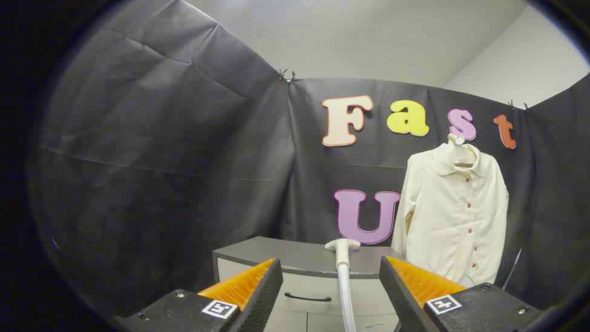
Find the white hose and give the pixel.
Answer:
[349,320]

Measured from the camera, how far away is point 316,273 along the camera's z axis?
1.200 feet

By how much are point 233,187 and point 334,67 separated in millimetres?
2226

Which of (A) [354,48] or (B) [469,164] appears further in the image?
(A) [354,48]

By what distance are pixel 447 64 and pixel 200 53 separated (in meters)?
2.71

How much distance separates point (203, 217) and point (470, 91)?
109.82 inches

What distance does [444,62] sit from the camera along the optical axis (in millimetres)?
1660

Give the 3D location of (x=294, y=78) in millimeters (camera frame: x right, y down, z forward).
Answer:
(-26, -624, 1137)

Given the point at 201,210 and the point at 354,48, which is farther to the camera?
the point at 354,48

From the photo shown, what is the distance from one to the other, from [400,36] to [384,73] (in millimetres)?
700

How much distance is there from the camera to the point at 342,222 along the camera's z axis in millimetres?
857

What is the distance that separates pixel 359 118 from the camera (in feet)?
3.10

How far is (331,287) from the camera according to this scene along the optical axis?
1.145 feet

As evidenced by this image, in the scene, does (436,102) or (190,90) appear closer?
(190,90)

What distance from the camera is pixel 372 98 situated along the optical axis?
982 millimetres

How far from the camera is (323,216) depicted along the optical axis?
0.89 m

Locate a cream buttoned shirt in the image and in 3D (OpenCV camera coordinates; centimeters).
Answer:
[454, 217], at (47.1, 17.6, 43.6)

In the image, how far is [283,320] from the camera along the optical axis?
1.144 feet

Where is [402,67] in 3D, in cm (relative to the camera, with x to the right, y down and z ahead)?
(128.8, -149.4, 198.2)
